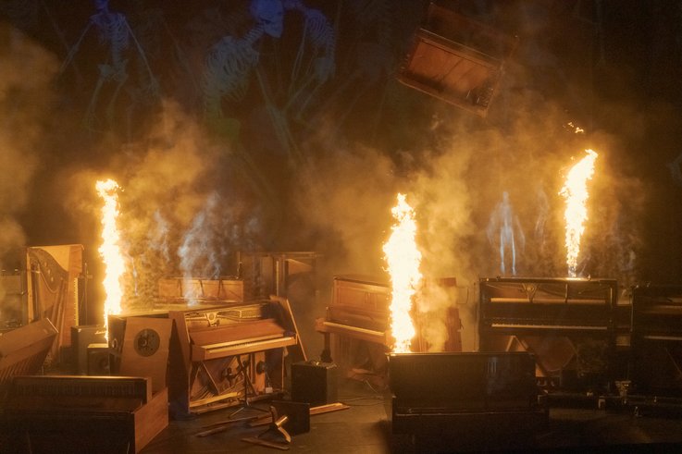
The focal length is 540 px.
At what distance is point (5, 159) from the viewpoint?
1198cm

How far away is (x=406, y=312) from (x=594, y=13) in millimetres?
7619

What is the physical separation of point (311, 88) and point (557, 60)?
5.86m

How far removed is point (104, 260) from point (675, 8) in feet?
41.4

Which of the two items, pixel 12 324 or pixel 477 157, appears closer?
pixel 12 324

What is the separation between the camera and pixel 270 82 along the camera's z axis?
14.0 metres

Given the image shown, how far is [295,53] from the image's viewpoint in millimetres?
13859

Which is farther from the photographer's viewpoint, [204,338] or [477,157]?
[477,157]

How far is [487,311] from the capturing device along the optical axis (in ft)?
25.3

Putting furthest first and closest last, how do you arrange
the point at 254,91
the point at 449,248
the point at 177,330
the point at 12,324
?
the point at 254,91, the point at 449,248, the point at 12,324, the point at 177,330

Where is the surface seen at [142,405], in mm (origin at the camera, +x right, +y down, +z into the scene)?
(-2207, 1991, 6027)

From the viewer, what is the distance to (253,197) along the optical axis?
45.7ft

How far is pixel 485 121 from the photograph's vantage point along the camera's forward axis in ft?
39.6

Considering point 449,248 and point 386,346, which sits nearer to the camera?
point 386,346

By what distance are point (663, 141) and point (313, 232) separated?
7.83 meters

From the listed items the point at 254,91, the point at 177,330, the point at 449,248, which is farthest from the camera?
the point at 254,91

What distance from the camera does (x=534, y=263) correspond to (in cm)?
1251

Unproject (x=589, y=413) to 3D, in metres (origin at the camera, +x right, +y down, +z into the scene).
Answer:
(3.27, 2.45, 7.10)

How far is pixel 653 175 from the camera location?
10.8m

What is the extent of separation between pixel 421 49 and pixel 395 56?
4856 mm

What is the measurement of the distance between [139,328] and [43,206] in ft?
24.3

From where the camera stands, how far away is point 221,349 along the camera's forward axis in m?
7.05

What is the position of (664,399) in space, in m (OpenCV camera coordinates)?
(4.21, 2.25, 7.03)
